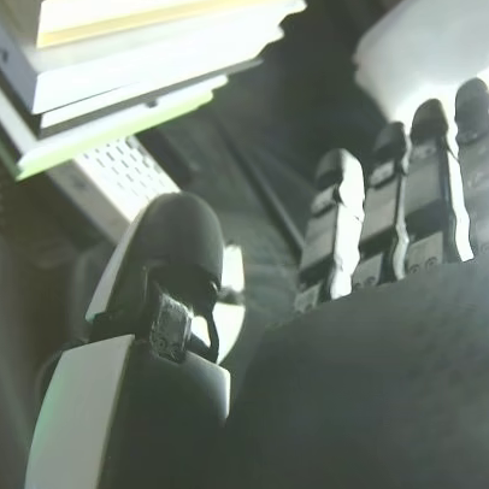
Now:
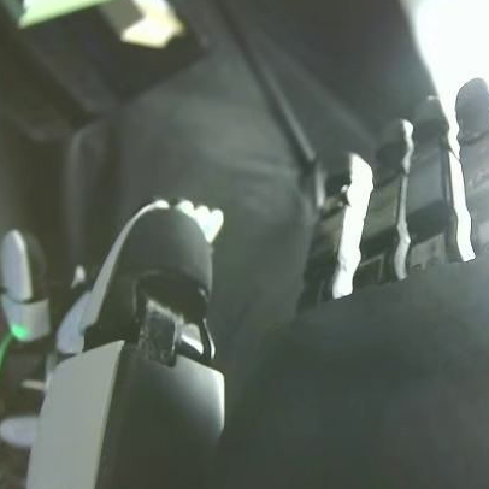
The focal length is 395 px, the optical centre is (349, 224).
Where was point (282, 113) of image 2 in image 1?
[279, 216]
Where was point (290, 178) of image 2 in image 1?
[288, 277]
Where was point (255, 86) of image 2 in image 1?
[252, 194]
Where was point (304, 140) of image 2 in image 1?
[301, 238]
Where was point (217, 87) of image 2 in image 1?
[216, 199]
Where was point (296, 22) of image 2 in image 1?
[288, 134]
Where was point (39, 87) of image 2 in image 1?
[46, 218]
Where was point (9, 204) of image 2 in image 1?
[14, 328]
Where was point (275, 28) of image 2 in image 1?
[268, 142]
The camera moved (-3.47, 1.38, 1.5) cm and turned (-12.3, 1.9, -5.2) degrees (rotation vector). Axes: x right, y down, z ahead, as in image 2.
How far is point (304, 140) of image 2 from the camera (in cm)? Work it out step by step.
Same point in image 1: (301, 238)
Lens distortion: small
Corrected for the turn = (301, 238) rotated by (12.3, -1.9, 5.2) degrees = (290, 147)
Disparity in x = 290 - 304 = -14 px
Pixels from centre = 290 - 349 = -59 px
Depth = (focal length × move right - pixels from centre × move ahead) / disparity = (395 × (-3.47) - (-59) × 1.5) / (-14) = (-1370.65 - (-88.5)) / (-14) = -1282.15 / (-14) = 91.6 cm
